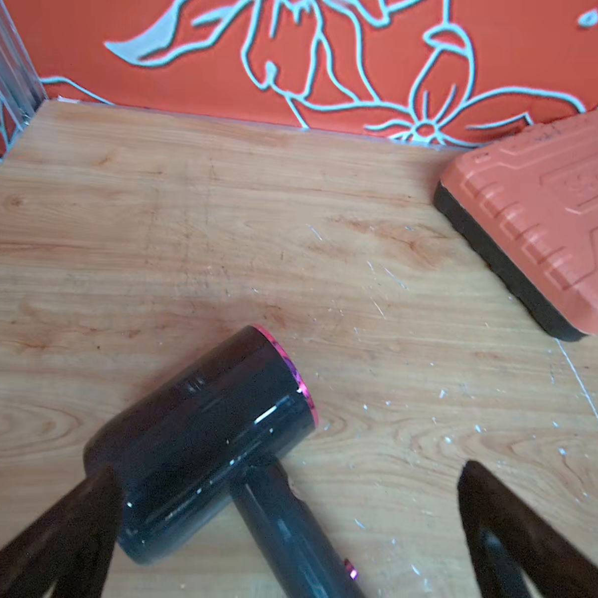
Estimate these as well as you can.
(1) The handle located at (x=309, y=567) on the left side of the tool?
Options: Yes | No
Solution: No
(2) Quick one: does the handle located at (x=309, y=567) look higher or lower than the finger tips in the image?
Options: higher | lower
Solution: lower
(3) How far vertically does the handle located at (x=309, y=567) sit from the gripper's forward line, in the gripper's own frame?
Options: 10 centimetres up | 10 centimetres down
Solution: 10 centimetres down
